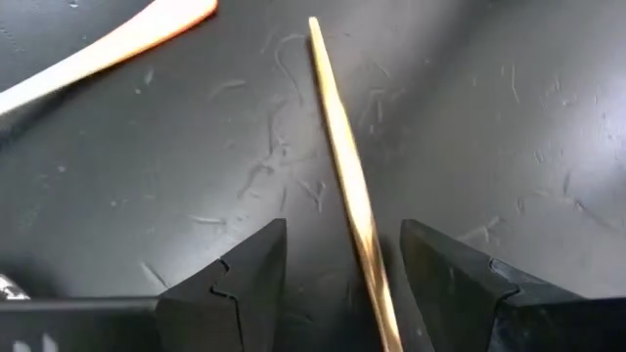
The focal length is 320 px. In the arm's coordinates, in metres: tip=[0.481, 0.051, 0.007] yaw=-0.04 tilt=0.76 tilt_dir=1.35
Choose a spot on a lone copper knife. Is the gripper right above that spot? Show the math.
Lone copper knife: at (347, 176)
Spot straight below the gripper: (341, 237)
Error right in the image ~ 0.002 m
Error up in the image ~ 0.023 m
Image right, in the arm's axes = (cos(yaw), sin(yaw)) = (cos(-0.04), sin(-0.04)) = (0.999, -0.040)
Image up, in the arm's axes = (-sin(yaw), cos(yaw)) = (0.040, 0.999)
Move = error right * image right + error up * image up = 0.002 * (0.999, -0.040) + 0.023 * (0.040, 0.999) = (0.003, 0.023) m
Goal = tip + move = (0.481, 0.051) + (0.003, 0.023) = (0.484, 0.074) m
Length of the move = sqrt(0.003**2 + 0.023**2) = 0.023 m
Lined up (within 0.02 m)? 0.023 >= 0.02, so no
